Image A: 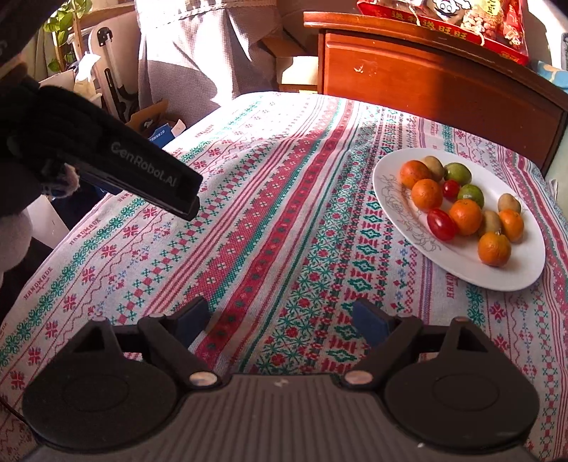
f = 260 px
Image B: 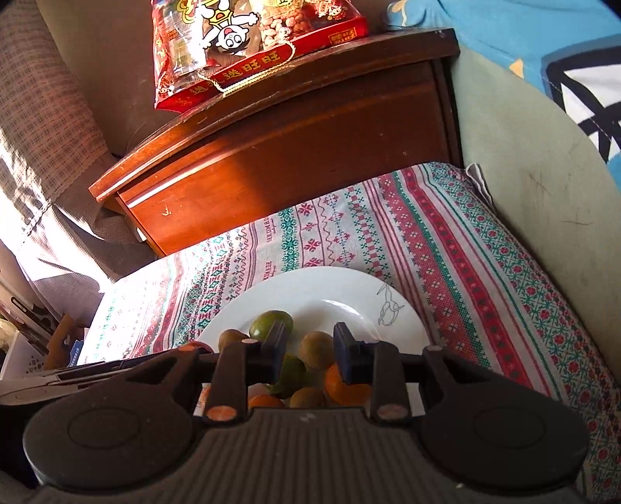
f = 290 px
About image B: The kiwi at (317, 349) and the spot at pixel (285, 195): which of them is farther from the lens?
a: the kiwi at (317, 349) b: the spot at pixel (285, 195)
b
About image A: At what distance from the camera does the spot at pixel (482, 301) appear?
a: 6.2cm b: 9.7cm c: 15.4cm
c
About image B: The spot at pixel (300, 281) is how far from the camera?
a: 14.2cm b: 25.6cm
b
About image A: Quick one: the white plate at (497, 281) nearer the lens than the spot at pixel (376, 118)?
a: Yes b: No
a
